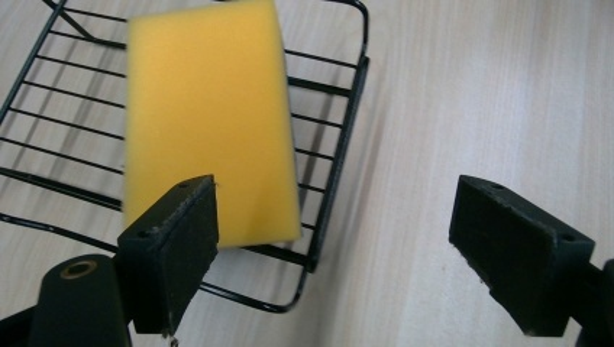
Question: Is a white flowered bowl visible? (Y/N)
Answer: N.

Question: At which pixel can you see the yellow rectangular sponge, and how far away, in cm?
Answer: (210, 122), 12.9 cm

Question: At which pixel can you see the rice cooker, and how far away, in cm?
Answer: Not in frame.

